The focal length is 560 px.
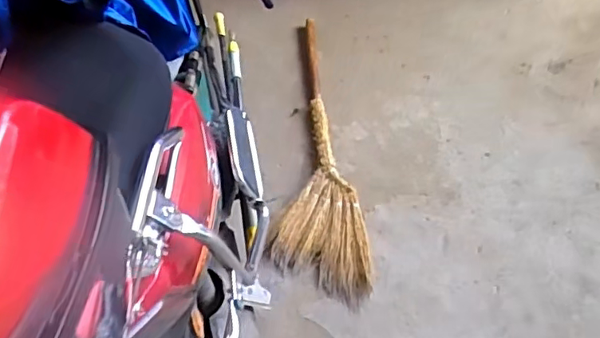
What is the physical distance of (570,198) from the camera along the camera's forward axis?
170.8 cm

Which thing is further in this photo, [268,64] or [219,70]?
[268,64]

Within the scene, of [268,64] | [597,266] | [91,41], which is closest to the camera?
[91,41]

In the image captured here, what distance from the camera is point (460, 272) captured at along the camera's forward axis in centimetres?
155.0

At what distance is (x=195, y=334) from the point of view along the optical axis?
36.92 inches

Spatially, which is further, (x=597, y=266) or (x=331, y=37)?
(x=331, y=37)

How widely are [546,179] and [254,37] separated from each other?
1.135 metres

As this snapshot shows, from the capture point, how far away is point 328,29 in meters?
2.242

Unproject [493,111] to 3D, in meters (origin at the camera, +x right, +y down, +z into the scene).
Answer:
(0.668, -0.200, 1.920)

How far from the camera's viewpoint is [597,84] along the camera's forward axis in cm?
203.4

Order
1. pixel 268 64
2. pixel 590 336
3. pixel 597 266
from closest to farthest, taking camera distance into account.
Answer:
pixel 590 336 → pixel 597 266 → pixel 268 64

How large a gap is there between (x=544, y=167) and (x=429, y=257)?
1.732 ft

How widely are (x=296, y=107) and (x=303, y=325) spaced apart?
83.1 centimetres

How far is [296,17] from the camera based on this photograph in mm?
2240

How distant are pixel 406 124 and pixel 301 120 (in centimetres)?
36.6

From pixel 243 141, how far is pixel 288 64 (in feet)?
2.856

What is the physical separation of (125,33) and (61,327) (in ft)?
2.695

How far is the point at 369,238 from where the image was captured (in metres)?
1.636

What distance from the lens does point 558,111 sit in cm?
190.9

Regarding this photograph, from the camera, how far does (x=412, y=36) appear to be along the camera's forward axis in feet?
7.287

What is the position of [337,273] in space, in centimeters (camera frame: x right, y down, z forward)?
(10.4, 29.2, 155.9)

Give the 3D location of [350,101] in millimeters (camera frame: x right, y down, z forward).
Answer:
(201, -267, 2201)

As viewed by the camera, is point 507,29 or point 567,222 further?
point 507,29
